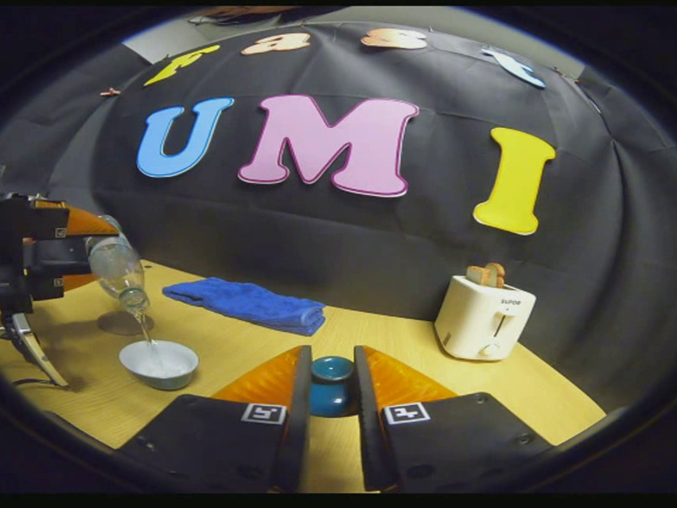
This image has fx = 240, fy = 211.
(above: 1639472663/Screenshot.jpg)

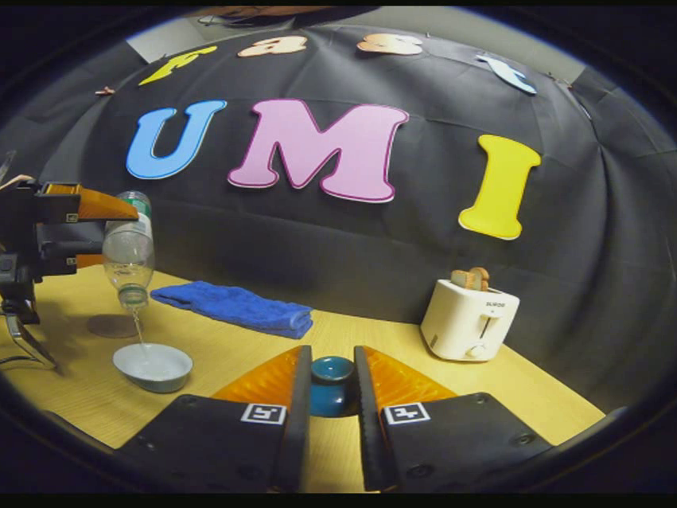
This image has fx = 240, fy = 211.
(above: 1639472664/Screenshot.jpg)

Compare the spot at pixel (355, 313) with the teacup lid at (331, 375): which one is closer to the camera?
the teacup lid at (331, 375)
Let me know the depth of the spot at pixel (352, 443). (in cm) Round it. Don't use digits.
fifteen centimetres
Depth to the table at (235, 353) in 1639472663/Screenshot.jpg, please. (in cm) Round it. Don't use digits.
twenty-eight centimetres
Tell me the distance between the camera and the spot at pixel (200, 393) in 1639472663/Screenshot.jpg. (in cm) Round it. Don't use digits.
seventeen centimetres
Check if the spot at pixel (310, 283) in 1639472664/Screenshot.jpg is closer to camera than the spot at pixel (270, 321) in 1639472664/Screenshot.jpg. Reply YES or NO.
NO
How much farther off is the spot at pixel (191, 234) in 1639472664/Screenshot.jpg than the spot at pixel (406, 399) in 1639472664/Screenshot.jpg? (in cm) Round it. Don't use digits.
forty-four centimetres
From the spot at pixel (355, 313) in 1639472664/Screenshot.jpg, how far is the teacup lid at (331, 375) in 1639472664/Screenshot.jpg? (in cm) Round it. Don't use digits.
forty-five centimetres
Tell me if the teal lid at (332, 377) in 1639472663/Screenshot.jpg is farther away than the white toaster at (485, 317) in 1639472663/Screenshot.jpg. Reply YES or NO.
NO
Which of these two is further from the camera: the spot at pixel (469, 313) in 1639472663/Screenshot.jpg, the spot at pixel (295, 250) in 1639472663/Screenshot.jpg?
the spot at pixel (295, 250) in 1639472663/Screenshot.jpg
